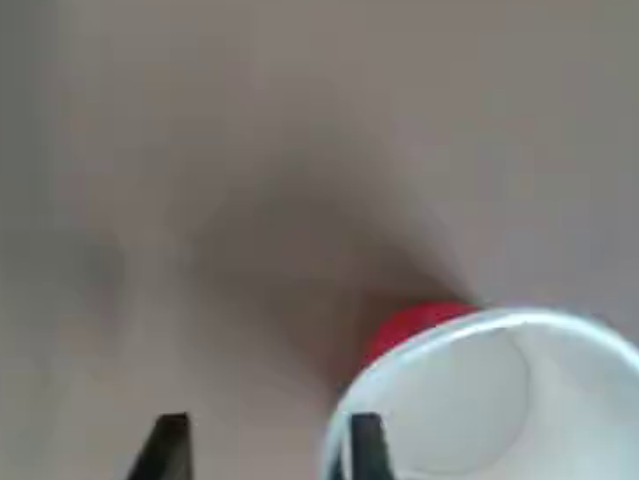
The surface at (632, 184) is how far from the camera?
around 0.223 meters
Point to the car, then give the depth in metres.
I can't find the car in this picture.
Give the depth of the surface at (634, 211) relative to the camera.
around 0.224 meters
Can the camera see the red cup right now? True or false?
true
